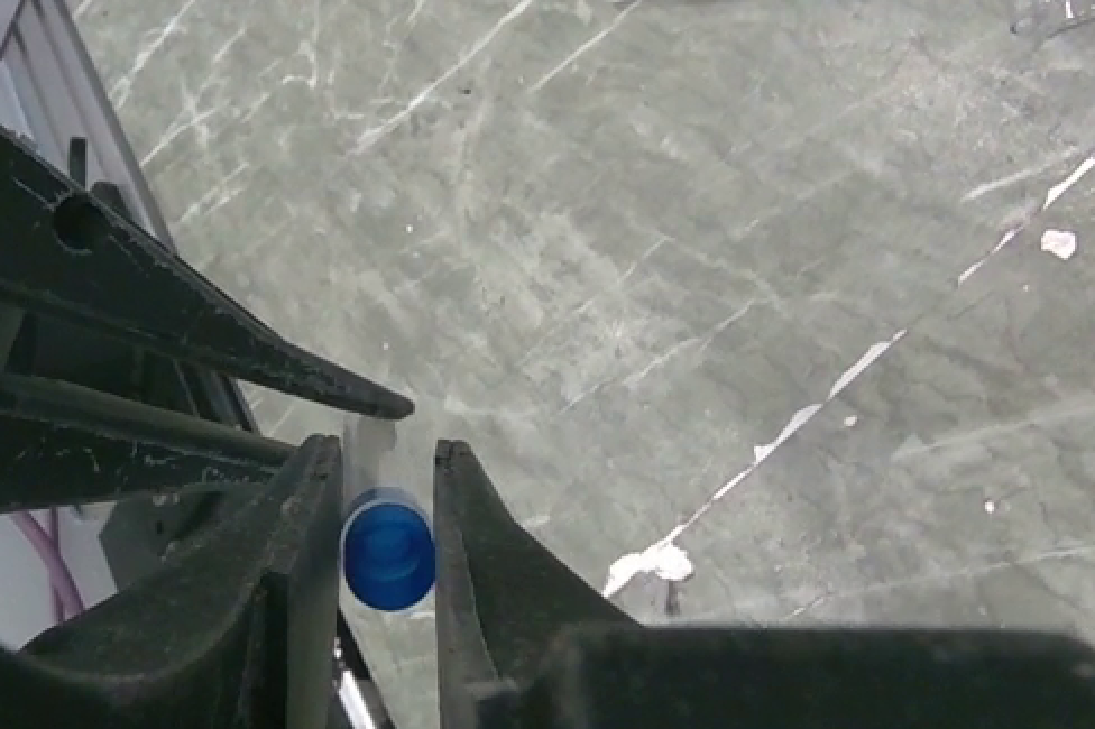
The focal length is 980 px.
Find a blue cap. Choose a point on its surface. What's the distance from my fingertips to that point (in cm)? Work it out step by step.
Where the fingertips would meet: at (388, 459), depth ≈ 14.9 cm
Blue cap: at (384, 541), depth ≈ 12.1 cm
Ahead = object depth - fingertip depth = 12.1 - 14.9 = -2.8 cm
Right of the fingertips ≈ 0.1 cm
Down from the fingertips ≈ 0.7 cm
Total distance = sqrt(ahead^2 + right^2 + down^2) = sqrt((-2.8)^2 + 0.1^2 + 0.7^2) = 2.9 cm
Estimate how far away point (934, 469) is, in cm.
22.7
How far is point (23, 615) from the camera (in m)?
0.541
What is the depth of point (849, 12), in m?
0.251
